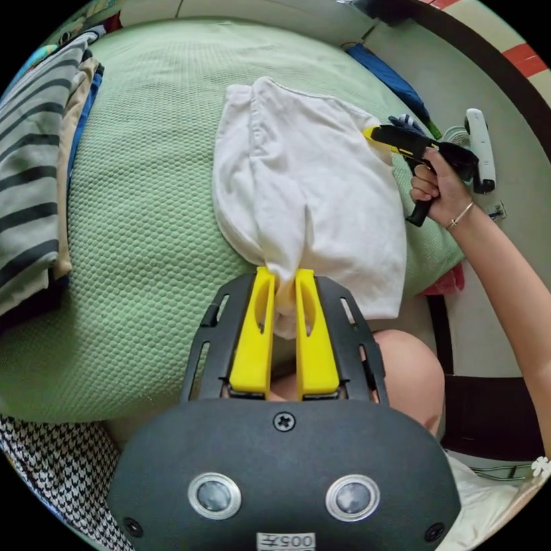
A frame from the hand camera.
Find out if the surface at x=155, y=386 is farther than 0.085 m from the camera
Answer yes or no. yes
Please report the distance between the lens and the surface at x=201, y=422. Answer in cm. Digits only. 4.5
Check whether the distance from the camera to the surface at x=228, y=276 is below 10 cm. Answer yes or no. no
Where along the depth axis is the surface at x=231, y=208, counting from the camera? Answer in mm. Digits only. 185
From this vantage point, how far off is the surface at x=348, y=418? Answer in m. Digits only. 0.045
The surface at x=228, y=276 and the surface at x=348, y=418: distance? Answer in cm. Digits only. 16.6
